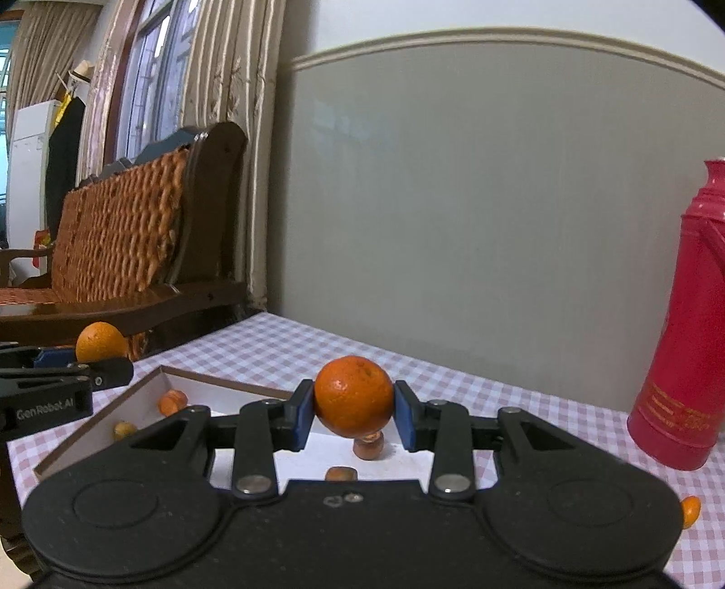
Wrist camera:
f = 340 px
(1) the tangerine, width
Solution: roughly 30 millimetres
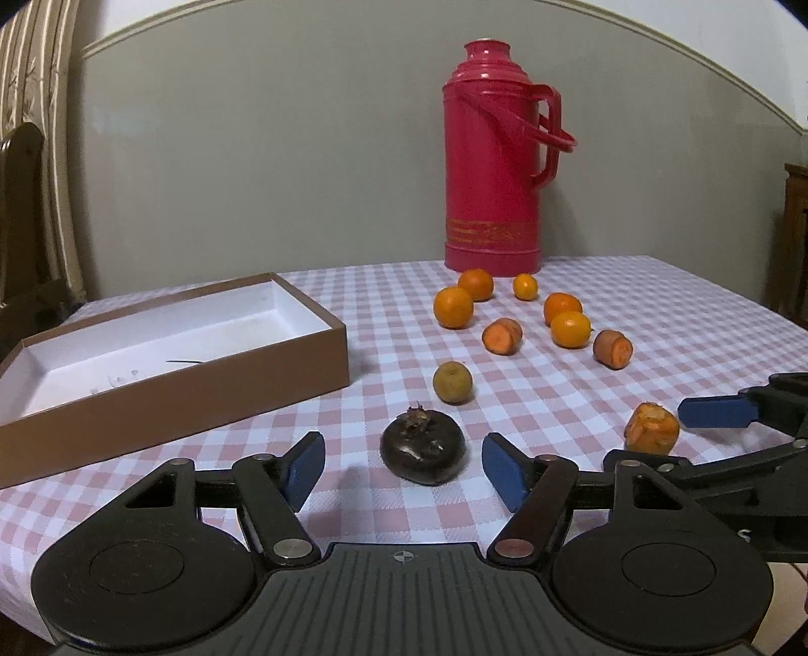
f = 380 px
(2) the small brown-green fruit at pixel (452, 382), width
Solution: roughly 26 millimetres
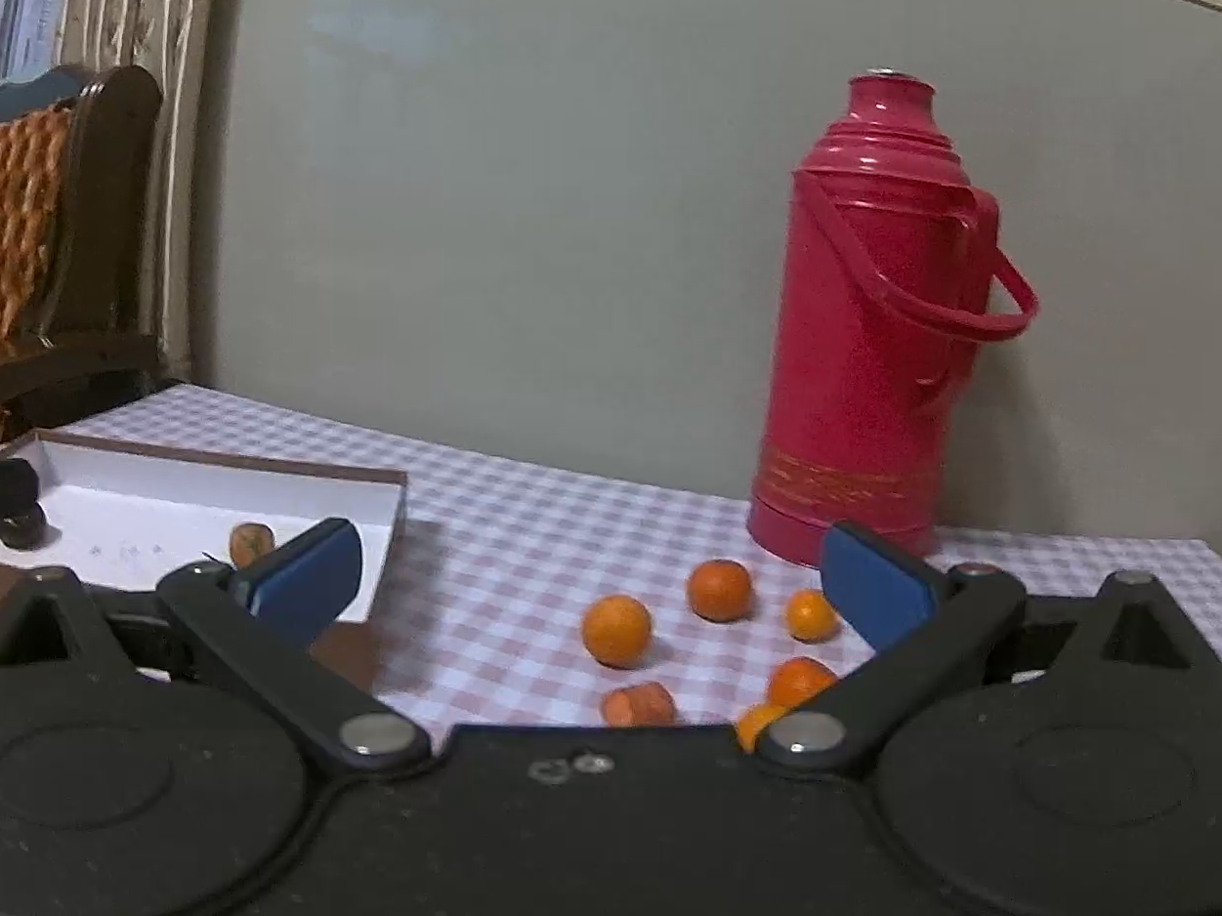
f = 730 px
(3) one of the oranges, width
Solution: roughly 39 millimetres
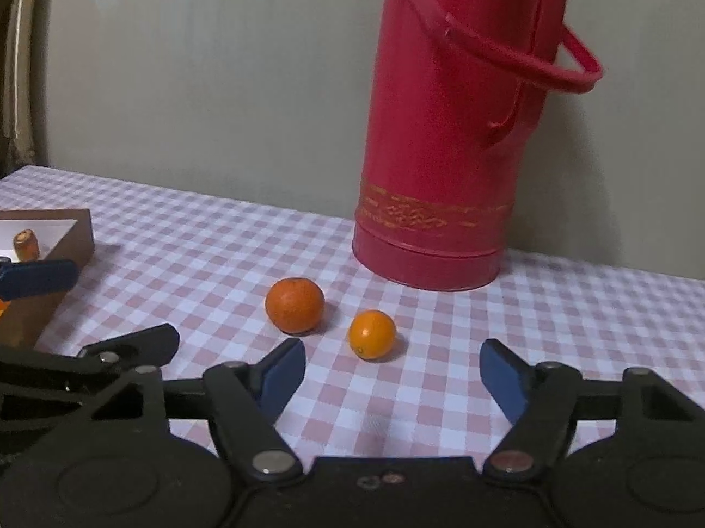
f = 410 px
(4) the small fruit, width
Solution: roughly 31 millimetres
